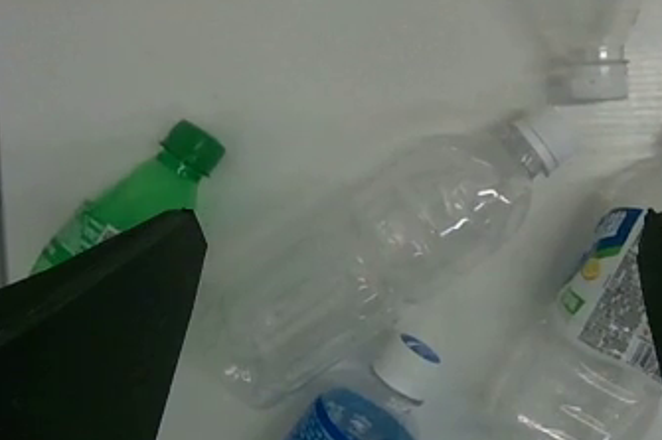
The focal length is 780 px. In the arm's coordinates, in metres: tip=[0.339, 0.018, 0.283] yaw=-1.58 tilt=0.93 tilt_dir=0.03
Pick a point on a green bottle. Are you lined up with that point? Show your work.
Green bottle: pixel (165, 180)
Going straight down, the gripper lands at: (457, 195)
Error right in the picture ≈ -0.150 m
Error up in the picture ≈ 0.010 m
Picture right, in the arm's axes = (cos(yaw), sin(yaw)) = (cos(-1.58), sin(-1.58)) = (-0.009, -1.000)
Picture up, in the arm's axes = (-sin(yaw), cos(yaw)) = (1.000, -0.009)
Move = error right × picture right + error up × picture up = -0.150 × (-0.009, -1.000) + 0.010 × (1.000, -0.009) = (0.011, 0.150) m
Target = tip + move = (0.339, 0.018) + (0.011, 0.150) = (0.350, 0.168) m
Distance to move = √(0.011² + 0.150²) = 0.150 m
Lined up (within 0.02 m)? 0.150 ≥ 0.02, so no
